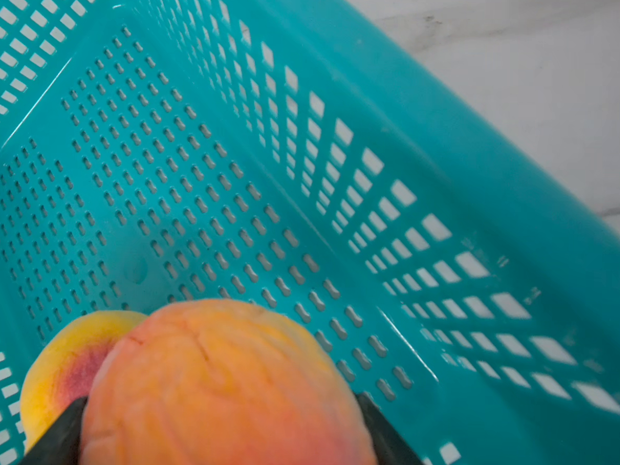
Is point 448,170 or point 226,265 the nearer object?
point 448,170

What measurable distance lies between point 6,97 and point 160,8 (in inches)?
5.51

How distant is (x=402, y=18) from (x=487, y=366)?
0.475 feet

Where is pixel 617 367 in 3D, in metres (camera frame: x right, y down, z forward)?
(0.055, 0.023, 0.084)

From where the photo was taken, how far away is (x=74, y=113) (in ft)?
0.665

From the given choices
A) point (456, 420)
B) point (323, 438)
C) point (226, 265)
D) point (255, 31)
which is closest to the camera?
point (323, 438)

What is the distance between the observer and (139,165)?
19.7cm

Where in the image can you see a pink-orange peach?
(210,348)

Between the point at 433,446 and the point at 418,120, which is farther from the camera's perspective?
the point at 433,446

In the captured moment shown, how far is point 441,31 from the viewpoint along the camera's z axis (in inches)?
7.06

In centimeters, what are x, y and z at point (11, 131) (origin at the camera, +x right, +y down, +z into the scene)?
(-21.3, -6.8, 20.6)

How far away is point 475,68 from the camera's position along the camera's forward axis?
177mm

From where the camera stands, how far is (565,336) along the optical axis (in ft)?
0.295

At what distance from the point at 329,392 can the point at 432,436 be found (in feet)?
0.368

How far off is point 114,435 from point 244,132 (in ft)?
0.467

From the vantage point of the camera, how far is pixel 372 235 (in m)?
0.138

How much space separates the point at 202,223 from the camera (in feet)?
0.616

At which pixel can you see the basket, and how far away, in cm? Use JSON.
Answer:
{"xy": [519, 162], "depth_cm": 7.7}

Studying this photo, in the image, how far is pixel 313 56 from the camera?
87 mm
